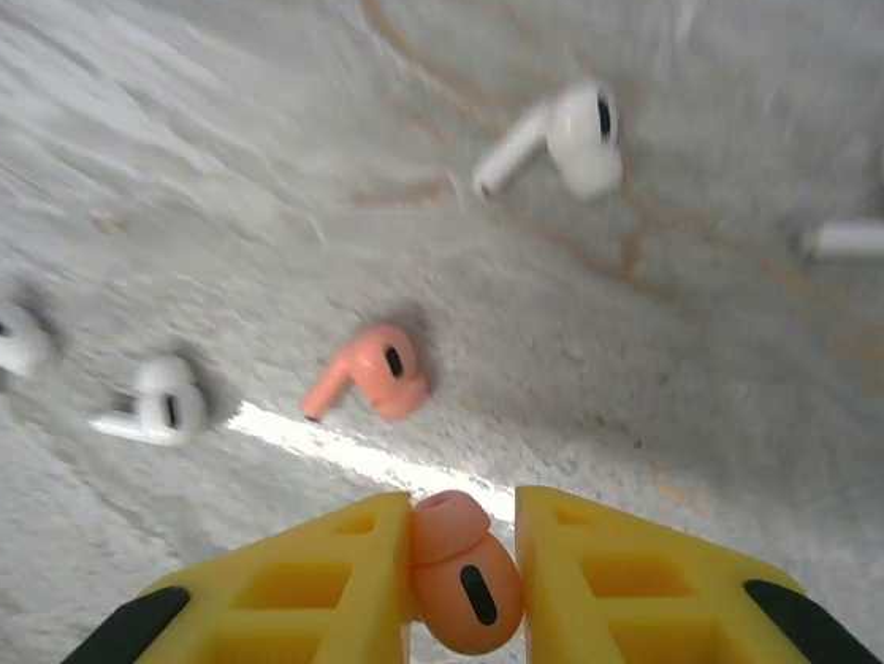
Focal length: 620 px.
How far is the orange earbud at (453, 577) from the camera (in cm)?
8.4
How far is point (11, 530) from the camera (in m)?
0.177
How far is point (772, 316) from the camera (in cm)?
12.6
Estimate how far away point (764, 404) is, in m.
0.128
